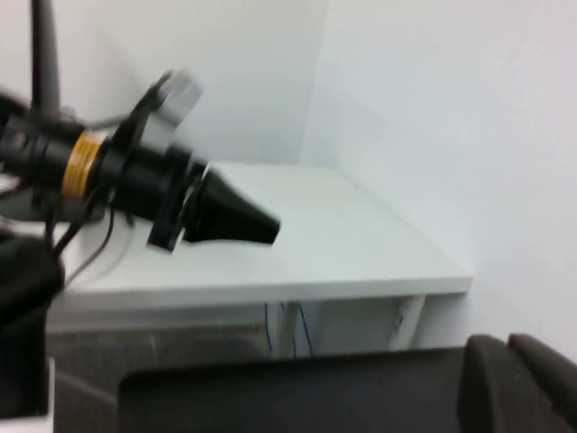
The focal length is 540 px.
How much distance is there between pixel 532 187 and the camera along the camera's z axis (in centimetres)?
77.0

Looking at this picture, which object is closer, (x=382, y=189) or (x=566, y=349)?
(x=566, y=349)

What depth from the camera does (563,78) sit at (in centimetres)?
70.9

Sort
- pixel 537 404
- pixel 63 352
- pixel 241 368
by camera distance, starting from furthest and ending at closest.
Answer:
pixel 63 352
pixel 241 368
pixel 537 404

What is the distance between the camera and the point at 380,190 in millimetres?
1121

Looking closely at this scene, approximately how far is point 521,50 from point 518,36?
0.071 ft

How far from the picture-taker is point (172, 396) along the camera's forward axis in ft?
2.14

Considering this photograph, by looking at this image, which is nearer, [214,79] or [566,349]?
[566,349]

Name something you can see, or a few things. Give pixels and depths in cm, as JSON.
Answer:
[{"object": "white shelf", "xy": [297, 253], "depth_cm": 87.9}]

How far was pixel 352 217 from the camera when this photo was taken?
3.464 feet

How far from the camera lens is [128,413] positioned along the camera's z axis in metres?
0.61

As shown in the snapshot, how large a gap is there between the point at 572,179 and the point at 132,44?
893 mm

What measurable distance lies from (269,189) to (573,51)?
59.3 cm

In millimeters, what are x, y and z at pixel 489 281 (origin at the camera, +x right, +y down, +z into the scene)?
(325, 92, 855)

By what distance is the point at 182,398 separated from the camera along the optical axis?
651 millimetres

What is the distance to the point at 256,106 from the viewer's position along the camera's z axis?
1.33 m

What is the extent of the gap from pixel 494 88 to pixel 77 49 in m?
0.82

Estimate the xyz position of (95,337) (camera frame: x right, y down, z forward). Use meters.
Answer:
(-0.600, 0.370, 1.767)
